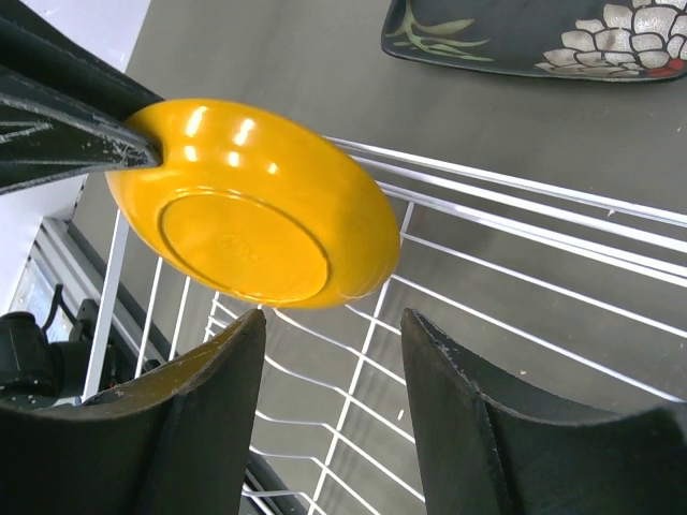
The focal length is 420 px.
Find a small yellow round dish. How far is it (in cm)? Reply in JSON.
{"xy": [253, 204], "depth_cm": 17.2}
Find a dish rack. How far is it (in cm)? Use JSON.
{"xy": [585, 267], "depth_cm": 24.0}
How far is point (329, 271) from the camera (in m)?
0.197
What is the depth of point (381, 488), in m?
0.298
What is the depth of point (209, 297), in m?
0.419
